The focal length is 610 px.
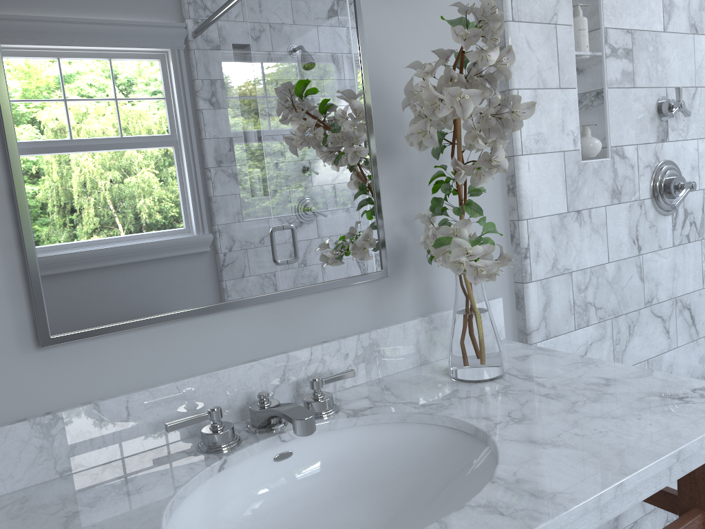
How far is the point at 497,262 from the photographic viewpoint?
43.4 inches

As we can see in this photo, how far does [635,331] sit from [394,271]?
2998mm

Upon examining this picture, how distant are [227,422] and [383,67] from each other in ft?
2.67

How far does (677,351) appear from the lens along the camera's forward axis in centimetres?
374

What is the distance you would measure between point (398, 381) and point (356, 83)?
642 millimetres

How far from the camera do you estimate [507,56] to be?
1.06 m

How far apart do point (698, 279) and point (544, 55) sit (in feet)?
6.46

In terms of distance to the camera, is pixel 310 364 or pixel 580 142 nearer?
pixel 310 364

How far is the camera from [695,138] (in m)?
4.11

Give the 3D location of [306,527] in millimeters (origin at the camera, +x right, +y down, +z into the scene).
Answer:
(-79, 447, 1037)

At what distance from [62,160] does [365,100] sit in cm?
61

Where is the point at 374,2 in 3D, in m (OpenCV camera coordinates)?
(0.05, -0.57, 1.32)

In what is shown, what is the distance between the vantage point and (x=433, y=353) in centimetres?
143

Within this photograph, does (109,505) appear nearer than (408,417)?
Yes

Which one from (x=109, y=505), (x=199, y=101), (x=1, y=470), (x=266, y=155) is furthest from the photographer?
(x=266, y=155)

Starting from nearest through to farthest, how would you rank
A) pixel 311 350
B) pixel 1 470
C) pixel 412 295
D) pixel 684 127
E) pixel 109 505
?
pixel 109 505 < pixel 1 470 < pixel 311 350 < pixel 412 295 < pixel 684 127

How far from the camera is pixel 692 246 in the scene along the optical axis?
3.92 meters

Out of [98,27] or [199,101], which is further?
[199,101]

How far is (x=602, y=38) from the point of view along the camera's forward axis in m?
4.44

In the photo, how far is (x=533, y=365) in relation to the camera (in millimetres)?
1331

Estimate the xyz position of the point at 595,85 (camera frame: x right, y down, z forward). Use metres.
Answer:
(1.77, -1.30, 4.44)

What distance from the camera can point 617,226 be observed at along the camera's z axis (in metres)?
4.09

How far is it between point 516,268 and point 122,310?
98 centimetres
